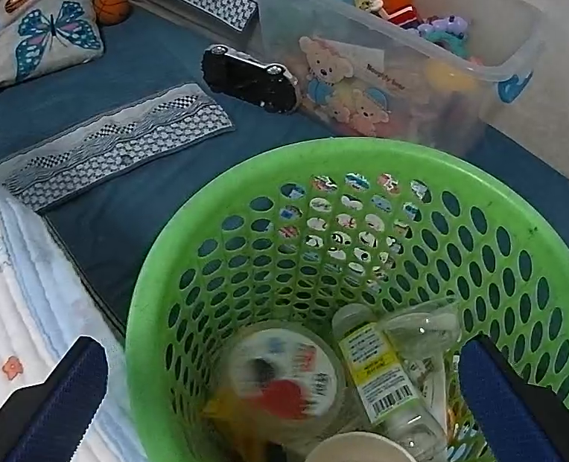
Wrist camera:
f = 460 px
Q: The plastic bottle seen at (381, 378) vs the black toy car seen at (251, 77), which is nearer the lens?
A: the plastic bottle
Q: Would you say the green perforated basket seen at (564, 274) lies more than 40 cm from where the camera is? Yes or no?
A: no
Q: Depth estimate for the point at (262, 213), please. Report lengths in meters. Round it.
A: Roughly 0.30 m.
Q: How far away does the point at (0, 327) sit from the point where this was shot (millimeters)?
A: Estimated at 206 mm.
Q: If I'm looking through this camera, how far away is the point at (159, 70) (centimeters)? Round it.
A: Roughly 86 cm.
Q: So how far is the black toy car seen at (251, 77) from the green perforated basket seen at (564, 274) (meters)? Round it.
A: About 0.62 m.
